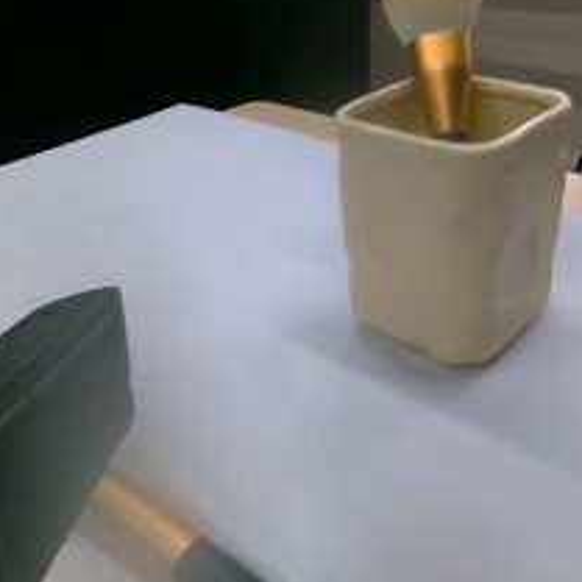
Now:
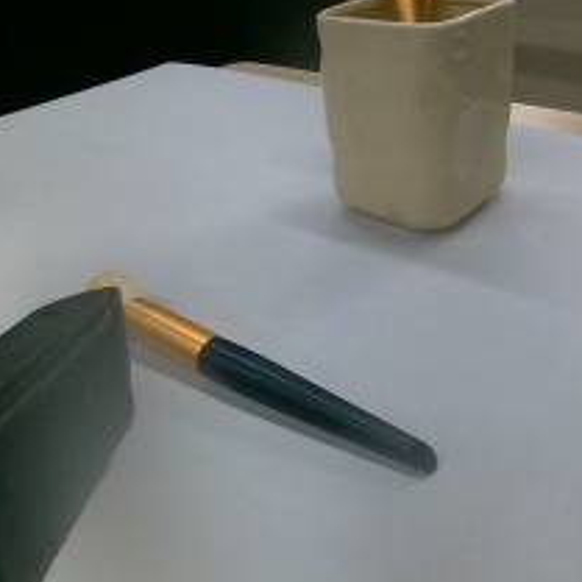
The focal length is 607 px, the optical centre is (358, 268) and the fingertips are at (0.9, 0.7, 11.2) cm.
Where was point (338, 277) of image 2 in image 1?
[352, 422]
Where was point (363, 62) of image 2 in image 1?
[390, 178]
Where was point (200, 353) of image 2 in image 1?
[179, 564]
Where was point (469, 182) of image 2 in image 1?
[509, 312]
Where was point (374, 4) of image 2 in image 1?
[403, 93]
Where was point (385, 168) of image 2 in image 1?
[412, 293]
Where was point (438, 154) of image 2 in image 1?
[475, 289]
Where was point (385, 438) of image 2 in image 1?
out of view
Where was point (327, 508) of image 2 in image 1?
out of view
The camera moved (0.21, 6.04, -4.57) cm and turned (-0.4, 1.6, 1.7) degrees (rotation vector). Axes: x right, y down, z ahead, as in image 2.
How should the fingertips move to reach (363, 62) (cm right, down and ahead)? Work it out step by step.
Same point in image 1: (390, 178)
Lens distortion: small
With the camera's turn undone = (390, 178) rotated by (0.4, -1.6, -1.7) degrees = (370, 173)
Shift in y = 173 - 62 = 111 px
Pixels from centre = 173 - 268 = -95 px
Depth = (focal length * move down - pixels from centre * move ahead) / shift = (607 * 6.04 - (-95) * (-4.57)) / 111 = (3666.28 - 434.15) / 111 = 3232.13 / 111 = 29.1 cm
Right of the camera = (x - centre x) * depth / focal length = (363 - 358) * 29.1 / 607 = 0.2 cm
Down from the camera = (y - centre y) * depth / focal length = (62 - 268) * 29.1 / 607 = -9.9 cm
From the fingertips = (right, down, depth) - fingertips = (0.2, -9.9, 29.1) - (0.9, 0.7, 11.2) = (-0.7, -10.6, 17.9) cm
Is that point where the fingertips would close? no
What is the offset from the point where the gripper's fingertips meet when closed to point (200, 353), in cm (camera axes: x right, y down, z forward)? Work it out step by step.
Same point in image 1: (179, 564)
Lens distortion: small
With the camera's turn undone = (179, 564) rotated by (0.4, -1.6, -1.7) degrees = (170, 567)
Shift in y = 567 - 353 = 214 px
Pixels from centre = 567 - 268 = 299 px
Depth = (focal length * move down - pixels from centre * move ahead) / shift = (607 * 6.04 - 299 * (-4.57)) / 214 = (3666.28 - (-1366.43)) / 214 = 5032.71 / 214 = 23.5 cm
Right of the camera = (x - centre x) * depth / focal length = (200 - 358) * 23.5 / 607 = -6.1 cm
Down from the camera = (y - centre y) * depth / focal length = (353 - 268) * 23.5 / 607 = 3.3 cm
From the fingertips = (right, down, depth) - fingertips = (-6.1, 3.3, 23.5) - (0.9, 0.7, 11.2) = (-7.0, 2.6, 12.3) cm
Is that point where the fingertips would close? no
